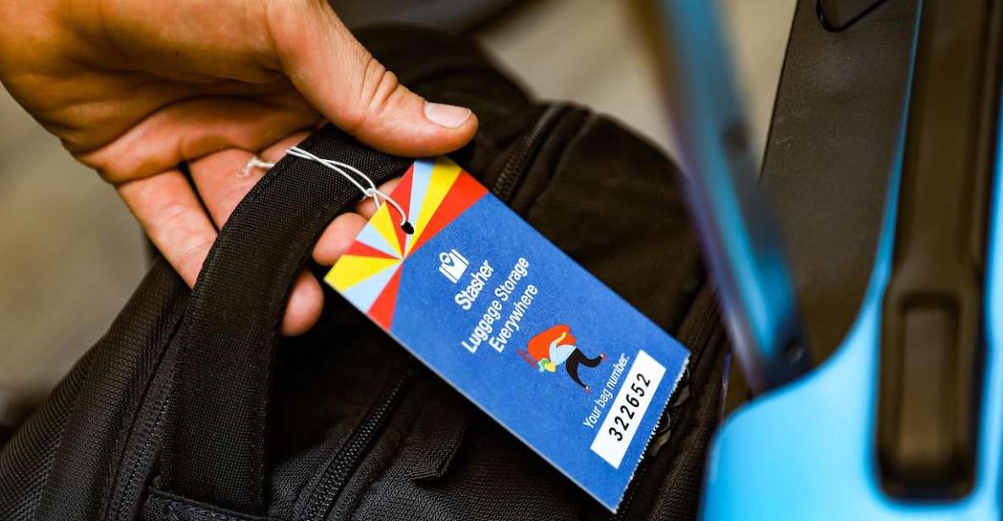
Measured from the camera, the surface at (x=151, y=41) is fifty-two centimetres away.
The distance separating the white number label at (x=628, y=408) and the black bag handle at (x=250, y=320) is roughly thirteen centimetres.
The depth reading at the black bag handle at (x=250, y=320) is forty-seven centimetres.
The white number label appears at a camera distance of forty-eight centimetres.
